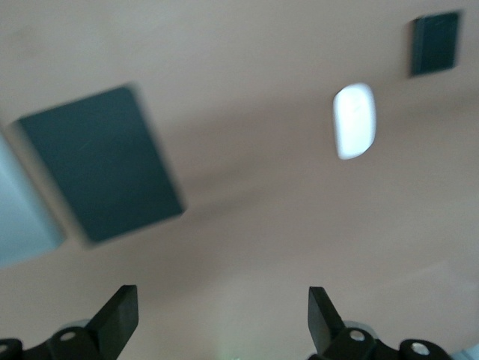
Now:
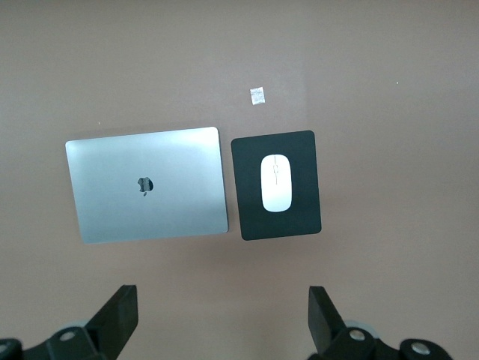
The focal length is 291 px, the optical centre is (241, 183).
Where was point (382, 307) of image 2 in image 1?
[279, 271]
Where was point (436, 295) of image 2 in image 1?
[333, 243]
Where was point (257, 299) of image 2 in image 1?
hidden
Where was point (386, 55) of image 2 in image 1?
out of view
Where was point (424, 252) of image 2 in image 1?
[312, 204]
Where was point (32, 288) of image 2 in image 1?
out of view
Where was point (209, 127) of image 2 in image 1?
out of view
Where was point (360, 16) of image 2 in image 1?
out of view
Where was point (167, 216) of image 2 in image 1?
out of view
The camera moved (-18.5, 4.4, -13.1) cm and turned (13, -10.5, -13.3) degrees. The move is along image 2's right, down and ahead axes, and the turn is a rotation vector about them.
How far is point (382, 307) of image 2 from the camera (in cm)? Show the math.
In image 1: (279, 271)
Lens distortion: small
Corrected for the turn = (279, 271) rotated by (-13, 10.5, 13.3) degrees = (309, 369)
Disparity in x = 309 - 382 = -73 px
Pixels from centre = 309 - 241 = 68 px
Depth = (focal length * move right - pixels from centre * move ahead) / disparity = (291 * (-18.5) - 68 * (-13.1)) / (-73) = (-5383.5 - (-890.8)) / (-73) = -4492.7 / (-73) = 61.5 cm
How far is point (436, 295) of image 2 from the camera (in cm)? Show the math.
In image 1: (333, 243)
Lens distortion: small
Corrected for the turn = (333, 243) rotated by (-13, 10.5, 13.3) degrees = (379, 355)
Disparity in y = 355 - 295 = 60 px
Pixels from centre = 355 - 183 = 172 px
Depth = (focal length * move down - pixels from centre * move ahead) / disparity = (291 * 4.4 - 172 * (-13.1)) / 60 = (1280.4 - (-2253.2)) / 60 = 3533.6 / 60 = 58.9 cm
